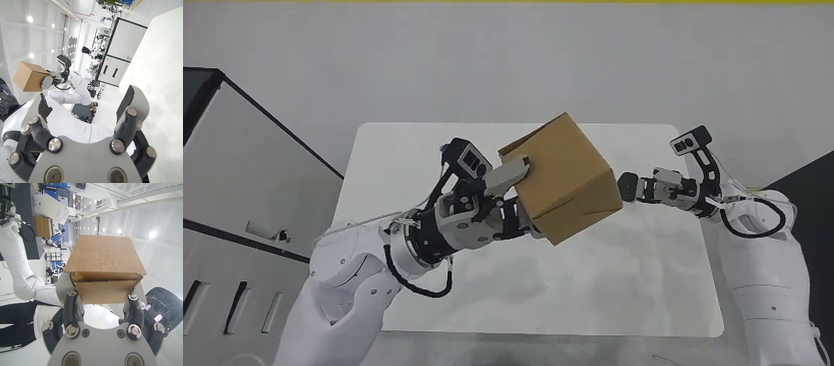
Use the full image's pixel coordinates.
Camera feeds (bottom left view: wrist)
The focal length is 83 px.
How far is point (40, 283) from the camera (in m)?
0.426
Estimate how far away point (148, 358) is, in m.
0.045
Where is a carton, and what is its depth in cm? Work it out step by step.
Pixel: (104, 257)
Opposite edges: (64, 269), (145, 269)
Size in pixels = 145 - 64 = 81 px
Real size ~ 8.1 cm
Depth = focal length * real size / size in pixels = 83 * 8.1 / 81 = 8.3 cm
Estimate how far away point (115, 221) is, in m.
6.816
